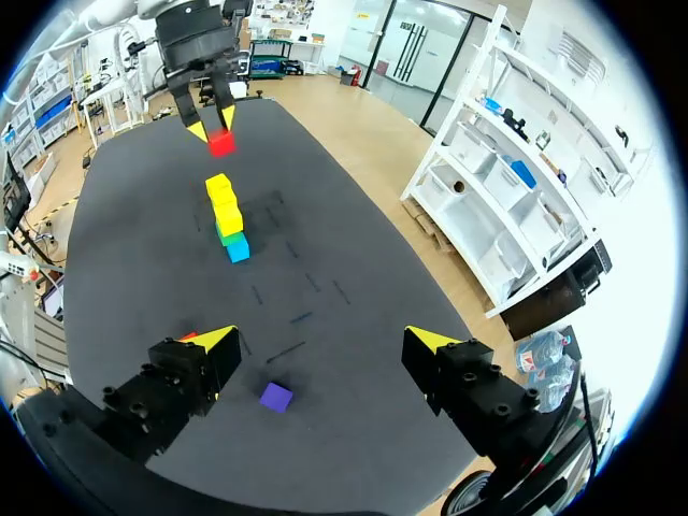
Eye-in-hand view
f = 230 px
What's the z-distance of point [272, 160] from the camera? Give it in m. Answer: 0.486 m or so.
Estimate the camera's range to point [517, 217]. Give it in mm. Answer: Somewhere near 1011 mm.
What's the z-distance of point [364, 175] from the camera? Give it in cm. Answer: The depth is 173.7 cm.
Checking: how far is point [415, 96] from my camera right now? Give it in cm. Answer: About 275.7 cm.
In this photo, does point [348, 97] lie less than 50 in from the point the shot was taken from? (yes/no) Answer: no
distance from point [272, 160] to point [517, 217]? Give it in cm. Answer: ~136.2 cm
